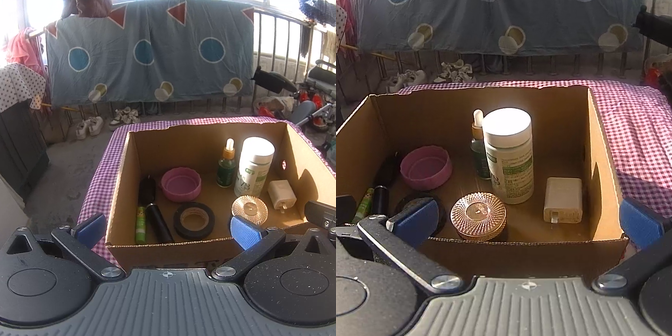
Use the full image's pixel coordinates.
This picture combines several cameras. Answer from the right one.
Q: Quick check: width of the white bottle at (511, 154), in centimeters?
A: 4.7 cm
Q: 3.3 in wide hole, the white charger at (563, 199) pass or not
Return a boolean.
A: True
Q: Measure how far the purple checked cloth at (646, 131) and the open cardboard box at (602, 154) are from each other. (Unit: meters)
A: 0.212 m
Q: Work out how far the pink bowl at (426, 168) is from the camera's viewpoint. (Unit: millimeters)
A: 362 mm
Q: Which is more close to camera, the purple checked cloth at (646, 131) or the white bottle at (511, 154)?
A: The white bottle
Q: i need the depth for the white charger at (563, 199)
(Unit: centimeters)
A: 29.2 cm
